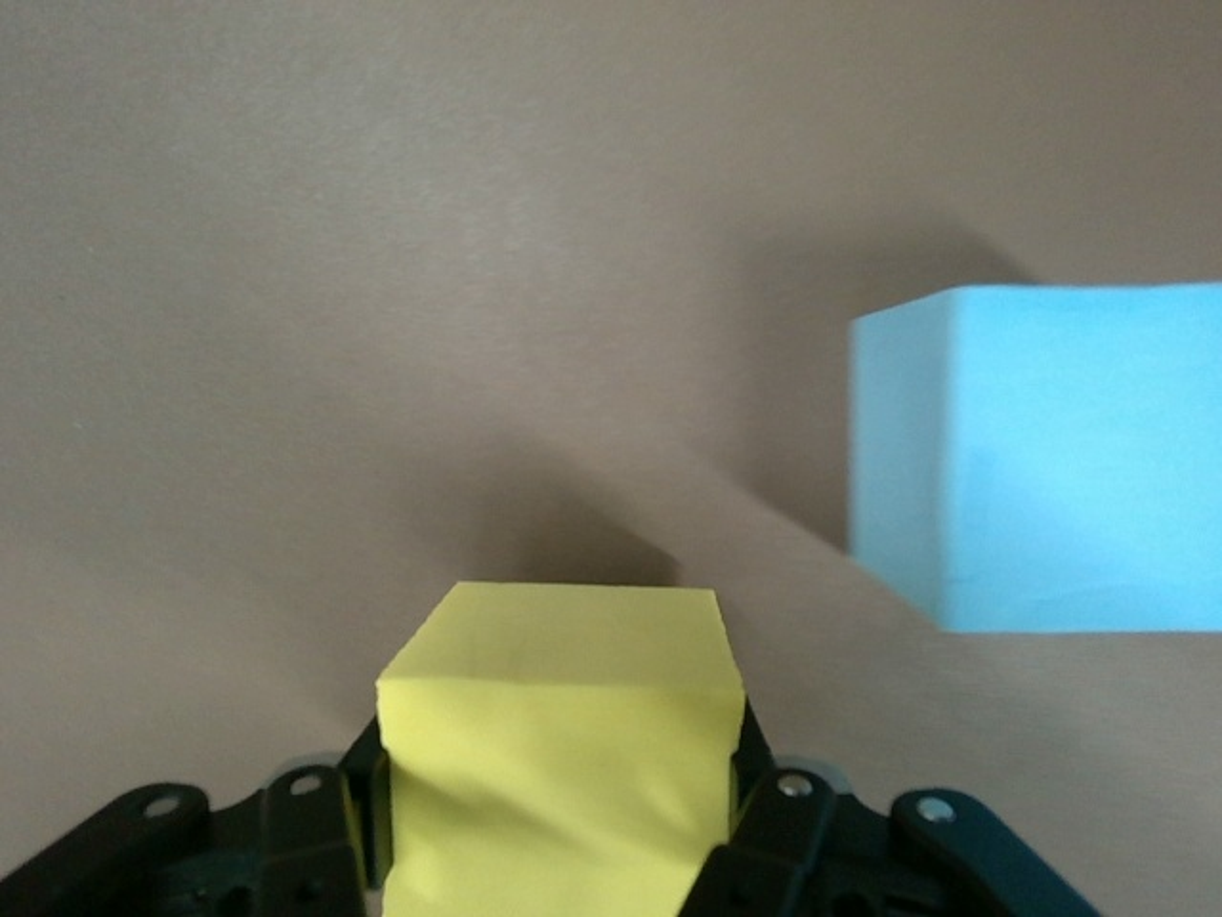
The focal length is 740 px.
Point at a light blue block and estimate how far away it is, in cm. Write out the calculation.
Pixel: (1037, 457)
Endpoints: (1035, 287), (1035, 631)
Span in pixels = 631 - 287 = 344 px
Real span ≈ 6.1 cm
Depth = focal length * real span / span in pixels = 740 * 6.1 / 344 = 13.1 cm
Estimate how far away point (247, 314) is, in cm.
18.4
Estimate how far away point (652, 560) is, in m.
0.191
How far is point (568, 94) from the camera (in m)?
0.178
